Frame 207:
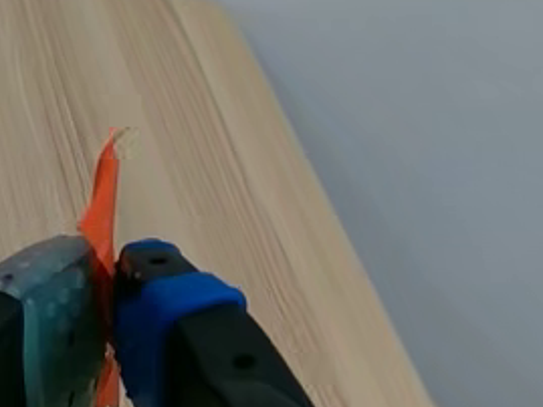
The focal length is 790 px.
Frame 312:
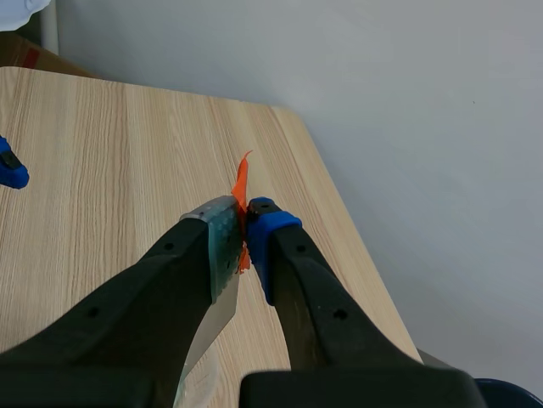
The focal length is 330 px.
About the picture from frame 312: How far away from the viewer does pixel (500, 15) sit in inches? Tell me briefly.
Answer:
22.6 inches, roughly.
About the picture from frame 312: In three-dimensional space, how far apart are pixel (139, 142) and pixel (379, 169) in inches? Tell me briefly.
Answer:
Around 22.6 inches, point to point.
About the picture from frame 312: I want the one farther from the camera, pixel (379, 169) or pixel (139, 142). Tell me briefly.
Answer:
Pixel (379, 169) is farther.
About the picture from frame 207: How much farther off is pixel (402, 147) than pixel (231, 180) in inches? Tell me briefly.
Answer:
9.1 inches more distance.
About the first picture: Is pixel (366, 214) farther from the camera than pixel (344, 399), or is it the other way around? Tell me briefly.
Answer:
Probably pixel (366, 214).
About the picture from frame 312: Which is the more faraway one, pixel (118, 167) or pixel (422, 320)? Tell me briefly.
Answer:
Pixel (422, 320) is deeper.
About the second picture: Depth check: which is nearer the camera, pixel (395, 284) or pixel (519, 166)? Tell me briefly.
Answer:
Pixel (519, 166) is nearer.
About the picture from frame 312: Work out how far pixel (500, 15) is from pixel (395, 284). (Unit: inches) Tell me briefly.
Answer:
It comes to 31.5 inches.
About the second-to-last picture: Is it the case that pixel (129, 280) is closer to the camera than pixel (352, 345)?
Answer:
Yes.
